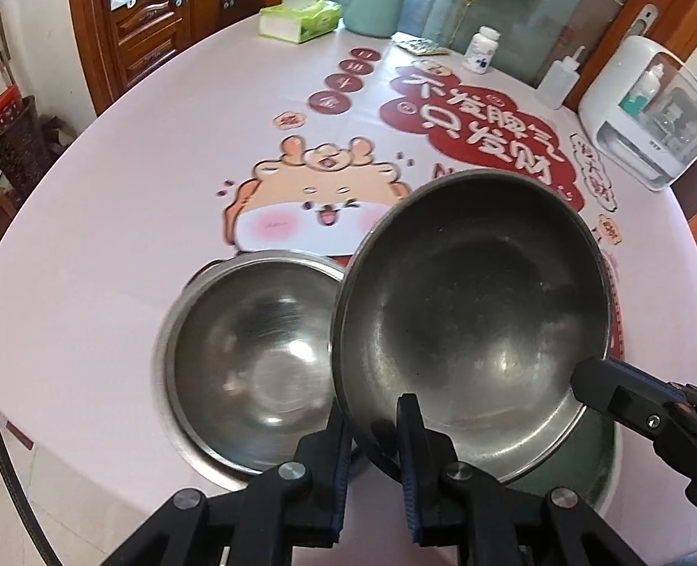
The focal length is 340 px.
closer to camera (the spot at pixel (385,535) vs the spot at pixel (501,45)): the spot at pixel (385,535)
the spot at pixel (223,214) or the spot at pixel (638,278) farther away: the spot at pixel (638,278)
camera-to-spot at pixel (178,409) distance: 16.3 cm
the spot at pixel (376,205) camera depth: 32.6 cm
